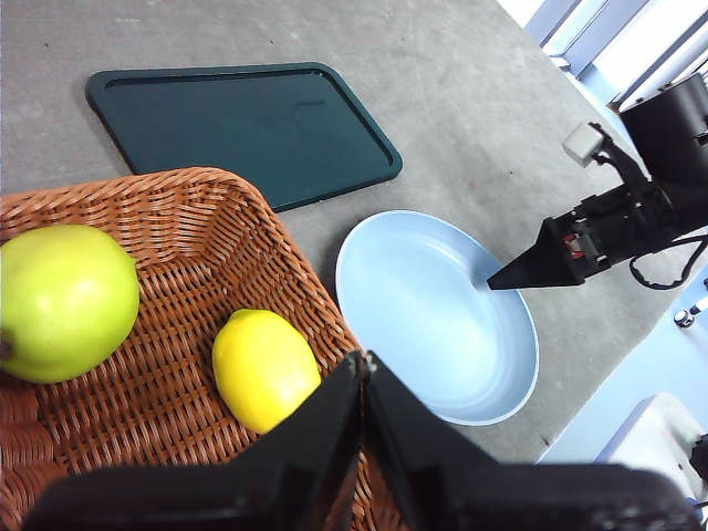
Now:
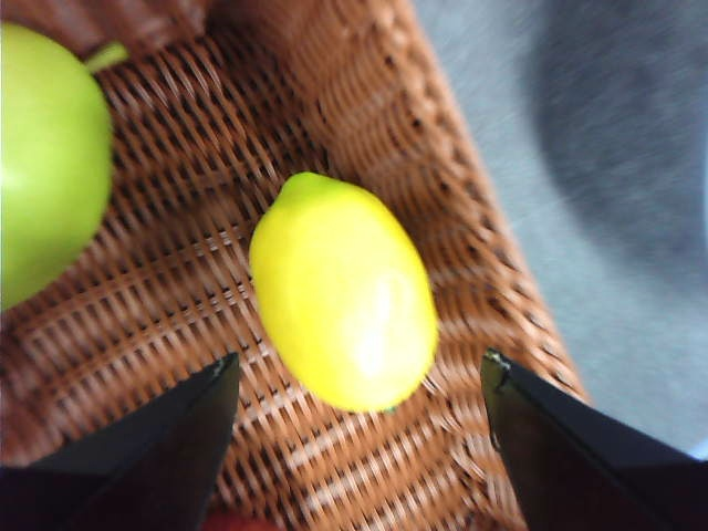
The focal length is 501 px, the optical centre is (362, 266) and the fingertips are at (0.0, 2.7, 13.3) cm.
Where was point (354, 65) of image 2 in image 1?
[263, 264]
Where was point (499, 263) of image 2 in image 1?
[350, 343]
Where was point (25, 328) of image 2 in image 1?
[52, 417]
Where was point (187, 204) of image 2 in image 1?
[165, 342]
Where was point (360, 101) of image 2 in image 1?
[266, 280]
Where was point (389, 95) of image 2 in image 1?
[283, 274]
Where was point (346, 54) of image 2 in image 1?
[258, 260]
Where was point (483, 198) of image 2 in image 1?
[336, 313]
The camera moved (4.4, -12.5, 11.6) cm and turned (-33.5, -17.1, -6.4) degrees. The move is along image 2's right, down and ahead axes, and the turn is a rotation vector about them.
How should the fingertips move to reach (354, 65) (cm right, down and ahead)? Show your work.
Same point in image 1: (263, 264)
Lens distortion: small
With the camera's turn undone = (263, 264) rotated by (33.5, 17.1, 6.4) degrees = (434, -73)
Shift in y = -73 − 65 = -138 px
Pixels from centre = -73 − 266 = -339 px
Depth = (focal length × move down − pixels from centre × move ahead) ÷ shift = (501 × (-12.5) − (-339) × 11.6) ÷ (-138) = (-6262.5 − (-3932.4)) ÷ (-138) = -2330.1 ÷ (-138) = 16.9 cm
Right of the camera = (x − centre x) × depth ÷ focal length = (354 − 362) × 16.9 ÷ 501 = -0.3 cm
Down from the camera = (y − centre y) × depth ÷ focal length = (65 − 266) × 16.9 ÷ 501 = -6.8 cm
From the fingertips = (right, down, depth) − fingertips = (-0.3, -6.8, 16.9) − (0.0, 2.7, 13.3) = (-0.3, -9.5, 3.6) cm
Between the fingers? no
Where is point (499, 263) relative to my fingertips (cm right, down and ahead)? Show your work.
Same point in image 1: (350, 343)
Lens distortion: small
With the camera's turn undone = (350, 343) rotated by (33.5, 17.1, 6.4) degrees = (522, 37)
Shift in y = 37 − 263 = -226 px
Pixels from centre = 37 − 266 = -229 px
Depth = (focal length × move down − pixels from centre × move ahead) ÷ shift = (501 × (-12.5) − (-229) × 11.6) ÷ (-226) = (-6262.5 − (-2656.4)) ÷ (-226) = -3606.1 ÷ (-226) = 16.0 cm
Right of the camera = (x − centre x) × depth ÷ focal length = (499 − 362) × 16.0 ÷ 501 = 4.4 cm
Down from the camera = (y − centre y) × depth ÷ focal length = (263 − 266) × 16.0 ÷ 501 = -0.1 cm
From the fingertips = (right, down, depth) − fingertips = (4.4, -0.1, 16.0) − (0.0, 2.7, 13.3) = (4.4, -2.8, 2.7) cm
Between the fingers? no
